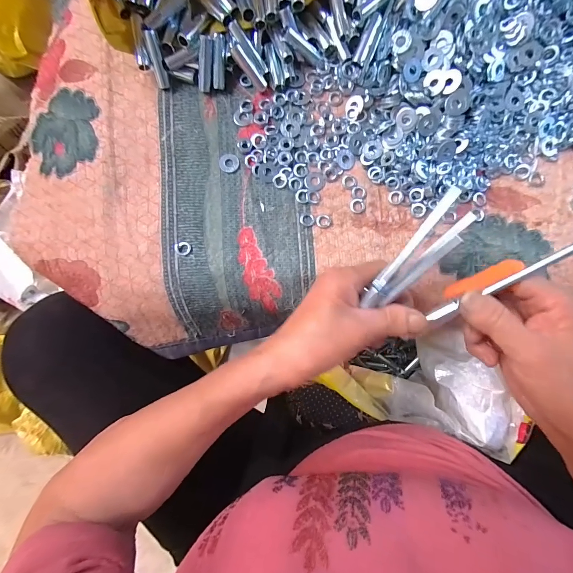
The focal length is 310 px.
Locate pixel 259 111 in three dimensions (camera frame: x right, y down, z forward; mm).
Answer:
(-26, -169, 300)

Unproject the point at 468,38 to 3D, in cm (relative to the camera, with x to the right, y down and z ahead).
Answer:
(16.0, -21.8, 27.0)

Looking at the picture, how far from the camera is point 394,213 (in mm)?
297

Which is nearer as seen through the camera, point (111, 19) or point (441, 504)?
point (441, 504)

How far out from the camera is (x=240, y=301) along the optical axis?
0.301 m

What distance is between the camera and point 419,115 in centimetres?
28.6

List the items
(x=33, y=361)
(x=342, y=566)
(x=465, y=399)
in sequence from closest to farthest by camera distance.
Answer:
(x=342, y=566), (x=33, y=361), (x=465, y=399)

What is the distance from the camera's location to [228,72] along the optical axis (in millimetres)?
295

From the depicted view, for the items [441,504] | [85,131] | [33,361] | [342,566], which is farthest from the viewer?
[85,131]

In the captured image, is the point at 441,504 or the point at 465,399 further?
the point at 465,399

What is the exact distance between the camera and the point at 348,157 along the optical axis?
0.974ft

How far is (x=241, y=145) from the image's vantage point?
0.979 feet

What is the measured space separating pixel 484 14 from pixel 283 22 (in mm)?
175

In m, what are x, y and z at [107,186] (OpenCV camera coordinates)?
(-0.167, -0.094, 0.291)

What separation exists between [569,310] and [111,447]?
0.344 meters

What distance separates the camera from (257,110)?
30.1 centimetres

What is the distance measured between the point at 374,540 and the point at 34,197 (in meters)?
0.411

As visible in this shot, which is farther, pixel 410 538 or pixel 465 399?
pixel 465 399

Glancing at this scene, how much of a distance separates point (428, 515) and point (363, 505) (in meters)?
0.044

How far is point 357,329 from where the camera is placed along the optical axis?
22.6 cm

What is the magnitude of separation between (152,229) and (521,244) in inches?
13.36

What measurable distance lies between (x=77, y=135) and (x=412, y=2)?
330 mm

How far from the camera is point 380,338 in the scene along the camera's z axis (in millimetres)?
233
